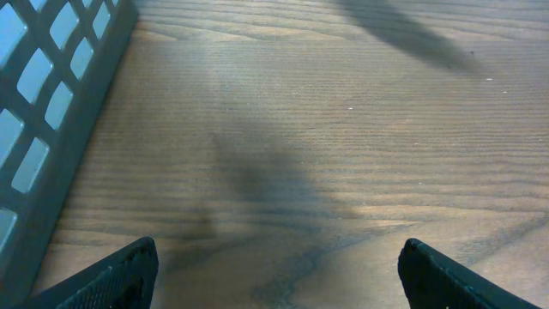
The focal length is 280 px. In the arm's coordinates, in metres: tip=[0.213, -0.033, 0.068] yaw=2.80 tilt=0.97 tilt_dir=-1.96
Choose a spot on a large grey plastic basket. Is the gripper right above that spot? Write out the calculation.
Large grey plastic basket: at (63, 37)
Going straight down, the gripper lands at: (263, 278)
Error right in the image ≈ -0.113 m
Error up in the image ≈ 0.108 m
Image right, in the arm's axes = (cos(yaw), sin(yaw)) = (cos(2.80), sin(2.80)) = (-0.942, 0.335)
Image up, in the arm's axes = (-sin(yaw), cos(yaw)) = (-0.335, -0.942)
Move = error right * image right + error up * image up = -0.113 * (-0.942, 0.335) + 0.108 * (-0.335, -0.942) = (0.070, -0.140) m
Target = tip + move = (0.213, -0.033) + (0.070, -0.140) = (0.283, -0.173) m
Distance to move = sqrt(0.070^2 + (-0.140)^2) = 0.157 m
Lined up (within 0.02 m)? 0.157 >= 0.02, so no
